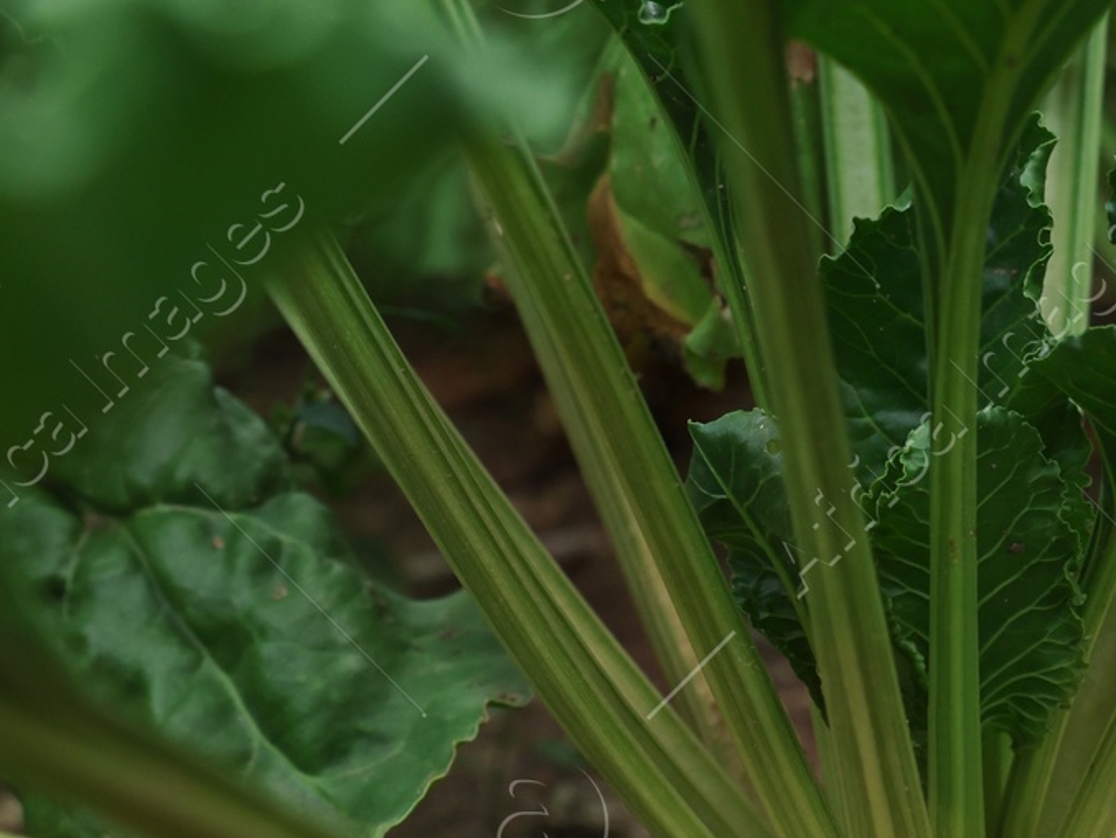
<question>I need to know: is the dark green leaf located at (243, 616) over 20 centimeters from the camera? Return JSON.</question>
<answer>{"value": true}</answer>
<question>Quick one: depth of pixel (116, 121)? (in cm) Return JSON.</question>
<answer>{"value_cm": 24.4}</answer>
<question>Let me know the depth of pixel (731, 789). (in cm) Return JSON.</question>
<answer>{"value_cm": 43.4}</answer>
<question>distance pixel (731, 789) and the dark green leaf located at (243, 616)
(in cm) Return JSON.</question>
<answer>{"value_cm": 8.1}</answer>
